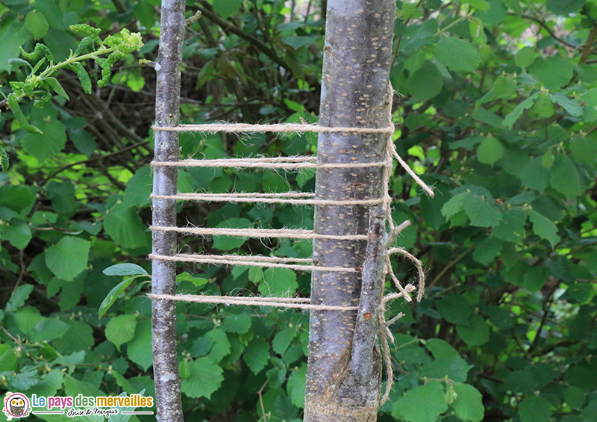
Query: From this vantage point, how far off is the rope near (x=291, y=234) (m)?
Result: It's roughly 0.621 m from the lens.
